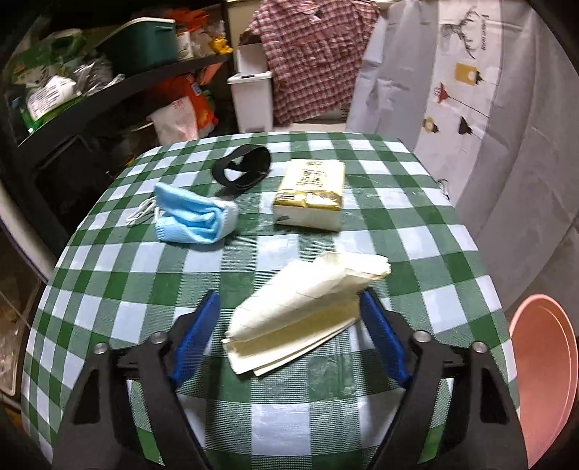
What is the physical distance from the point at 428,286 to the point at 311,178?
12.5 cm

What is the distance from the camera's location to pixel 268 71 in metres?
0.841

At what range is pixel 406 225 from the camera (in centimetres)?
17.4

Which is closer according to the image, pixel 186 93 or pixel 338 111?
pixel 186 93

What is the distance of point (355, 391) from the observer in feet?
0.314

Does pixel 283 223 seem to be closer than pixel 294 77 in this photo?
Yes

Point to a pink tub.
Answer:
(543, 379)

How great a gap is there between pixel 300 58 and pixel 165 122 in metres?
0.786

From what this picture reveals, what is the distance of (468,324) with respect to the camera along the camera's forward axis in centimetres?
10.8

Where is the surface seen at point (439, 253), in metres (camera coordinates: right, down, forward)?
(0.123, 0.013, 0.151)

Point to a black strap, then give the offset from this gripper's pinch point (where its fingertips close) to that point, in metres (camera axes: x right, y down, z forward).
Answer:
(246, 166), offset (-0.044, -0.106, 0.081)

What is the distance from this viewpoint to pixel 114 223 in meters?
0.198

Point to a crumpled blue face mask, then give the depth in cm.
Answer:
[195,220], 16.2 cm

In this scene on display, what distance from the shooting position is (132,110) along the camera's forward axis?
0.440 m

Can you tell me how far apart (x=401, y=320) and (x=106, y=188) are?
0.571 meters

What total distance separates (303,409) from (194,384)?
6.3cm

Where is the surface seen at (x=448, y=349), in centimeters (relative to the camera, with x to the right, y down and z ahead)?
(6.0, 4.3, 6.0)

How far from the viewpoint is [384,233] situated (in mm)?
170

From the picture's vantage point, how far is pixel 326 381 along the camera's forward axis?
0.333 feet

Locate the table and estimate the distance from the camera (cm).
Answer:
(108, 314), 12.6 cm

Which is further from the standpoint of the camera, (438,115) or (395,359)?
(438,115)
